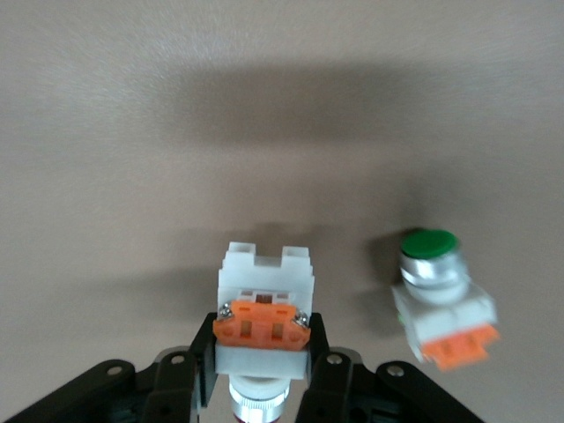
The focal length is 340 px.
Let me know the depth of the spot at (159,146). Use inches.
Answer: 6.0 inches
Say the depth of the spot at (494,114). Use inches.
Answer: 6.1 inches
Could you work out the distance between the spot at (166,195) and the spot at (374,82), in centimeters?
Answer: 10.7 centimeters
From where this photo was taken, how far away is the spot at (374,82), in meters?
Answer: 0.148 meters
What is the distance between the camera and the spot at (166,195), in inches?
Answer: 6.2 inches
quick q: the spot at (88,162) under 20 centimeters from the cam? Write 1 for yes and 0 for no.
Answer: 1
